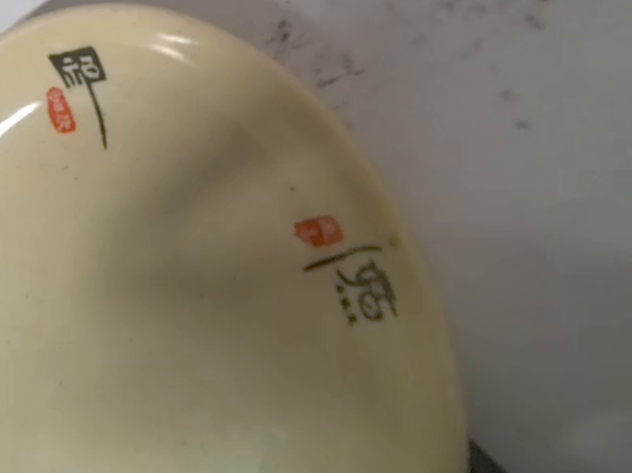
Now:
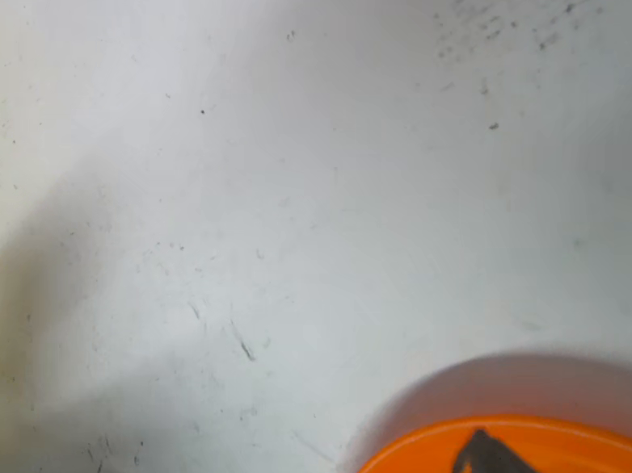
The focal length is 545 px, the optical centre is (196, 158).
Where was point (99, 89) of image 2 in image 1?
out of view
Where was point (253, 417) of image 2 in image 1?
out of view
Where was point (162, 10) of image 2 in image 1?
out of view
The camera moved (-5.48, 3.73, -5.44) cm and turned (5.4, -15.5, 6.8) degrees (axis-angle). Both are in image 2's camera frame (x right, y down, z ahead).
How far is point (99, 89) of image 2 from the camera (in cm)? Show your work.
In image 1: out of view, so can't triangulate
Depth by eye ≈ 30.2 cm
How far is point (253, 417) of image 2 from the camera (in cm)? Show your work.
In image 1: out of view, so can't triangulate
Depth by eye ≈ 22.4 cm
